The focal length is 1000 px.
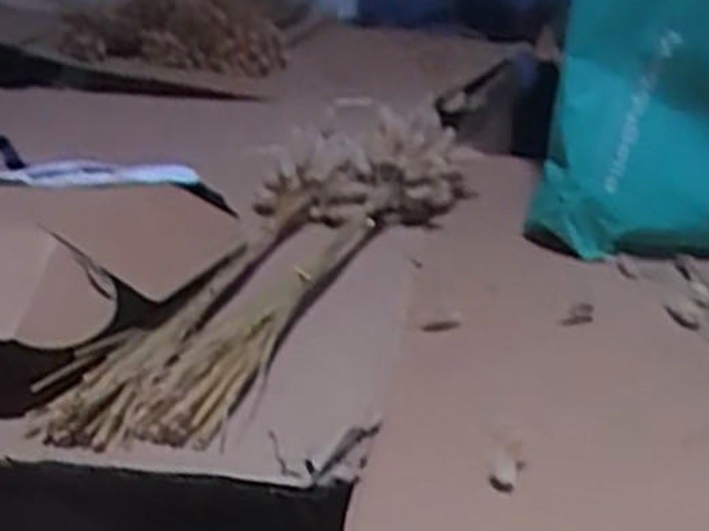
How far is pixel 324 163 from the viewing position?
107.0 cm

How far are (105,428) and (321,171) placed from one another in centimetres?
46.0

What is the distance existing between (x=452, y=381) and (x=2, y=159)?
46.2 cm

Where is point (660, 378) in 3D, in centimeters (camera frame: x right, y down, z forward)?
(24.6, 9.1, 79.3)

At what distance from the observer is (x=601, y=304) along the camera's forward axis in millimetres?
912

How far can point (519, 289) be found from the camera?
895 mm

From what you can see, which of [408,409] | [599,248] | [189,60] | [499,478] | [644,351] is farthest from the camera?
[189,60]

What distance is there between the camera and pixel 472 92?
1.615 m

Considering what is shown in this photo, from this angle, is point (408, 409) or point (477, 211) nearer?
point (408, 409)

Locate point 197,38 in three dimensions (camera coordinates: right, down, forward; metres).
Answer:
(-0.268, -0.387, 1.720)

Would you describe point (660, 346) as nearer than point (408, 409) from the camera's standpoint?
No

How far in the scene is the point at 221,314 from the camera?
0.778 meters

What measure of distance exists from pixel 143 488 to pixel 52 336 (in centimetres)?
13.8

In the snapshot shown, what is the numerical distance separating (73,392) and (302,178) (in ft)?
1.465

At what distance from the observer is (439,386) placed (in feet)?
2.524

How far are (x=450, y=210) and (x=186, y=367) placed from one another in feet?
1.558

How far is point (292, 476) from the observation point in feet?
2.059

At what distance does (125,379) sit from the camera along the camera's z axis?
675 millimetres

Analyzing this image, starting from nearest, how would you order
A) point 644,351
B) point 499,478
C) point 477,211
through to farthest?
point 499,478 → point 644,351 → point 477,211

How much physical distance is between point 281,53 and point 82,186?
860 mm

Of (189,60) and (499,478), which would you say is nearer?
(499,478)

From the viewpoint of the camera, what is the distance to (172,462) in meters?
0.646

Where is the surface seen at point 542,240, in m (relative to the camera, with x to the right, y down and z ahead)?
(0.193, -0.026, 1.016)
